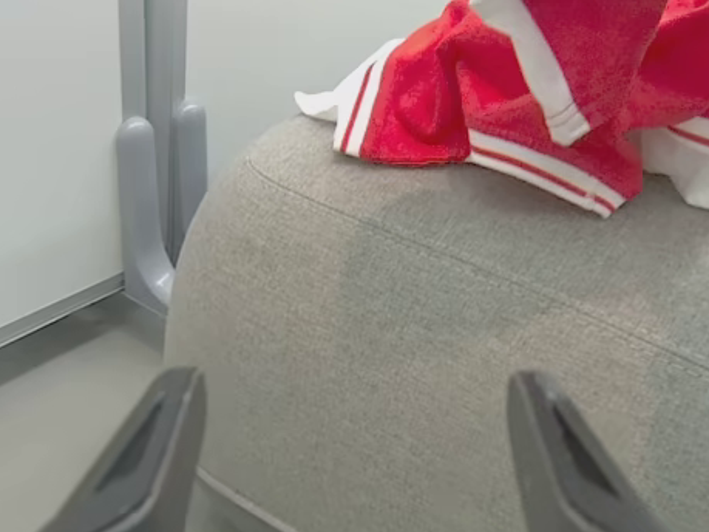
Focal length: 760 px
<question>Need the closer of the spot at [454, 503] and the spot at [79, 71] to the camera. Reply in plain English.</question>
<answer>The spot at [454, 503] and the spot at [79, 71] differ in depth, and the closer of them is the spot at [454, 503].</answer>
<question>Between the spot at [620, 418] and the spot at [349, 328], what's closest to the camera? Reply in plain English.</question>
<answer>Between the spot at [620, 418] and the spot at [349, 328], the lens is nearest to the spot at [620, 418].</answer>
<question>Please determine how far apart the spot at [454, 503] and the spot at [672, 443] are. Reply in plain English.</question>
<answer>Measured point to point, the spot at [454, 503] and the spot at [672, 443] are 11.3cm apart.</answer>
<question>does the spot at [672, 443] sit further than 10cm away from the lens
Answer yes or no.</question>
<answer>Yes</answer>
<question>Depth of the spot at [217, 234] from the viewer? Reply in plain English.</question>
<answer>The camera is separated from the spot at [217, 234] by 44.8cm.</answer>
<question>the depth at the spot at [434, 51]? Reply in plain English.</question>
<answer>The camera depth at the spot at [434, 51] is 41.6cm.</answer>
